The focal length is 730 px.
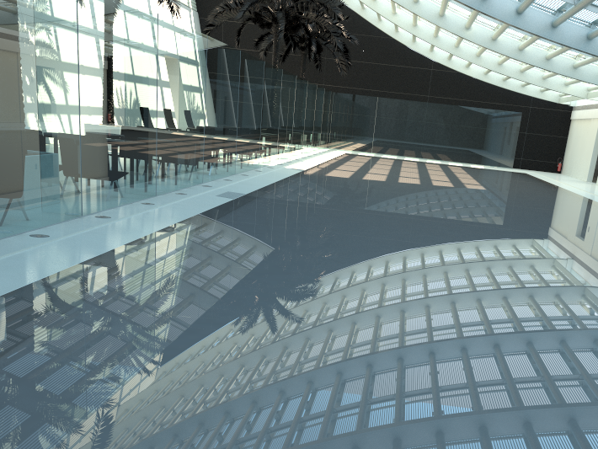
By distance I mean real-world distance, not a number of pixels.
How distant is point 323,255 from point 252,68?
36.2 feet

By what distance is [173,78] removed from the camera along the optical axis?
12967mm

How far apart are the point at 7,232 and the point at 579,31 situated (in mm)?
16555

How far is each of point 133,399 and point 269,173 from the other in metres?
16.0

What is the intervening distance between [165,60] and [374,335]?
8.14 meters

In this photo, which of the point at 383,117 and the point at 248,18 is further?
the point at 383,117

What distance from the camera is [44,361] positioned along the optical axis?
436 cm

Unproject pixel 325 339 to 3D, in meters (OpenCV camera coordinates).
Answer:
(0.19, 0.82, 5.32)

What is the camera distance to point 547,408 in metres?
4.24

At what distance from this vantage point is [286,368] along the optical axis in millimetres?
4593

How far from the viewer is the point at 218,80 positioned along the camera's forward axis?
1585 cm

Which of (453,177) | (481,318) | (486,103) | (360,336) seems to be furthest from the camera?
(486,103)

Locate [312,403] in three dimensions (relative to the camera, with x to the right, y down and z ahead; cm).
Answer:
(7, 99, 403)

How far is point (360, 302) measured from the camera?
6576 millimetres

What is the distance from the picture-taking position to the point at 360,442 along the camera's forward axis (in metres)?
3.54

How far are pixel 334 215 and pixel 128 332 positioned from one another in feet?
25.6

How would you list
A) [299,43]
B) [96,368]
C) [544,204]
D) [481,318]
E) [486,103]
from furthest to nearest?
[486,103], [299,43], [544,204], [481,318], [96,368]

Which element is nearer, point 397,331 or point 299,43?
point 397,331

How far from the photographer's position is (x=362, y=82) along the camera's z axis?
3936 centimetres

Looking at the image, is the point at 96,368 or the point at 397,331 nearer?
the point at 96,368

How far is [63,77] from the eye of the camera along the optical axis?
8980 mm

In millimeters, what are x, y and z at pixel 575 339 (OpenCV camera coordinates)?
(2286, 923, 5904)

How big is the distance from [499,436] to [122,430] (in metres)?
1.95
